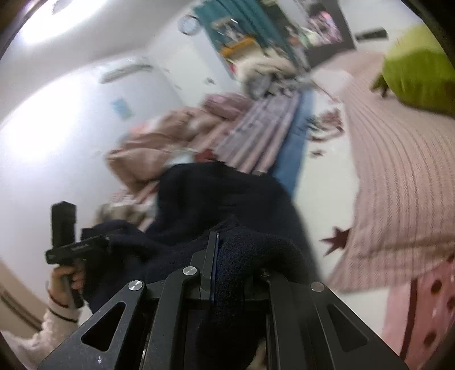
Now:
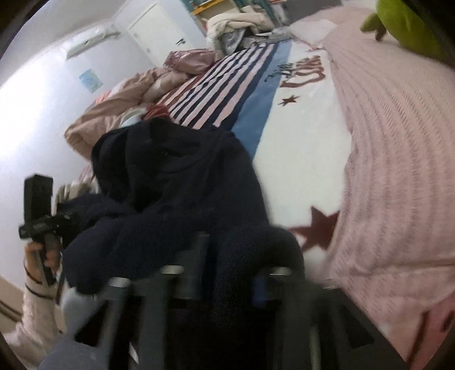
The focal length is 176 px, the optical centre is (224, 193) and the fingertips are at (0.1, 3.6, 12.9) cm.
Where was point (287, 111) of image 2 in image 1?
[316, 164]
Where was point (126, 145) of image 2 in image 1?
[187, 180]
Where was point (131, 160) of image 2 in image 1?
[195, 193]
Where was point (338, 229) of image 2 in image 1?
[351, 237]
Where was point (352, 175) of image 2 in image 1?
[358, 205]
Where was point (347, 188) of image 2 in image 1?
[355, 214]
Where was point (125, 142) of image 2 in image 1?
[186, 177]
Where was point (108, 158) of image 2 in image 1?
[170, 189]
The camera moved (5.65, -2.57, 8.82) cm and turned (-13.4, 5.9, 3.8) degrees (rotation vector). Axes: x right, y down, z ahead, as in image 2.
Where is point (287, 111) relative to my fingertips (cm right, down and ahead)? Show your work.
Match in image 1: (316, 164)
Lens distortion: too large to triangulate
Depth ≈ 24.4 cm
Right of the camera ≈ 9.9 cm
Down from the camera ≈ -12.8 cm
From the fingertips = (right, down, depth) - fingertips = (9.9, -12.8, 24.4) - (0.1, 3.6, 12.9) = (9.8, -16.4, 11.5) cm
Between the fingers? no
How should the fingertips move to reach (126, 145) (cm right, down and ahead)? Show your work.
Match in image 1: (187, 180)
Lens distortion: too large to triangulate
Depth ≈ 25.4 cm
Right of the camera ≈ -16.5 cm
Down from the camera ≈ -8.0 cm
From the fingertips = (right, down, depth) - fingertips = (-16.5, -8.0, 25.4) - (0.1, 3.6, 12.9) = (-16.6, -11.6, 12.5) cm
Between the fingers? no
